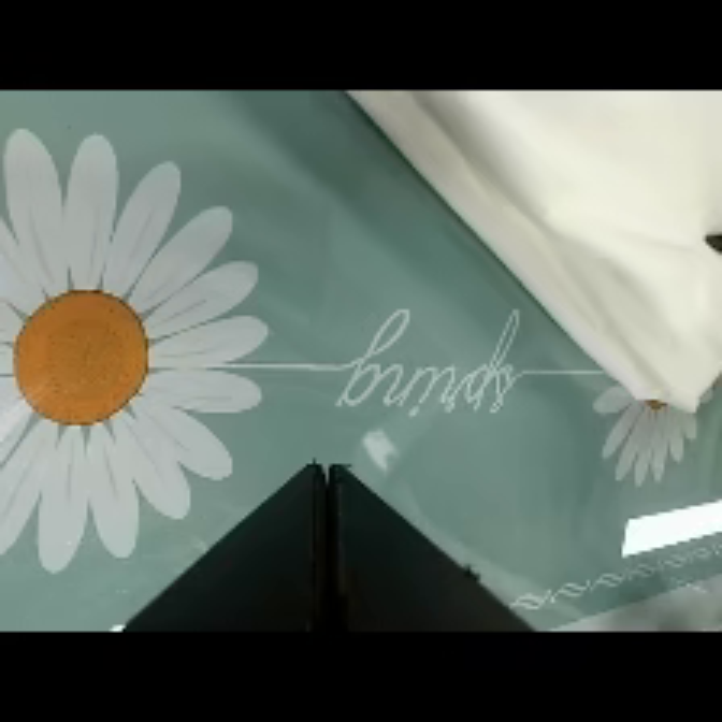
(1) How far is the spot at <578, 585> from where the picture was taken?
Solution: I'd say 394 millimeters.
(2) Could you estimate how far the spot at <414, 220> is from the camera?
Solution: Depth: 282 millimeters.
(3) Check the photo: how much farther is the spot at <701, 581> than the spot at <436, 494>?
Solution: The gap is 165 millimeters.
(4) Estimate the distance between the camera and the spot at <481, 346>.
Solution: About 316 millimeters.
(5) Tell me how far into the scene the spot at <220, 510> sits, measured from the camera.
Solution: Around 252 millimeters.
